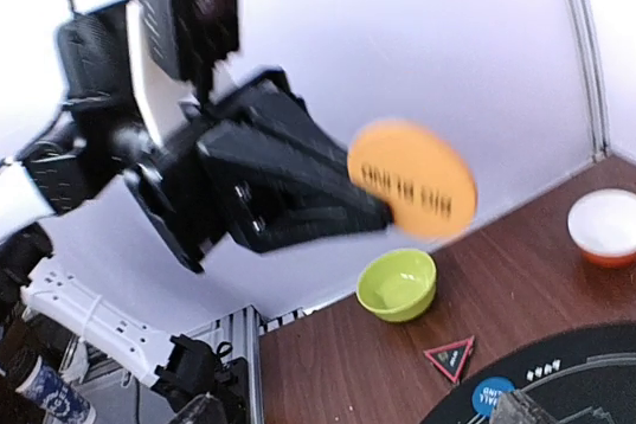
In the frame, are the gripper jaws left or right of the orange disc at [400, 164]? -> left
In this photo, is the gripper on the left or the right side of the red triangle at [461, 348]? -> left
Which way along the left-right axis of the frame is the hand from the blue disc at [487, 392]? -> left
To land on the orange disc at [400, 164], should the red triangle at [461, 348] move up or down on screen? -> up
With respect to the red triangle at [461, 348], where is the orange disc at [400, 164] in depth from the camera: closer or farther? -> closer
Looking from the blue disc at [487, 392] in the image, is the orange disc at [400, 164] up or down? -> up
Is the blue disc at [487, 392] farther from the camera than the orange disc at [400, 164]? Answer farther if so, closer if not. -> farther
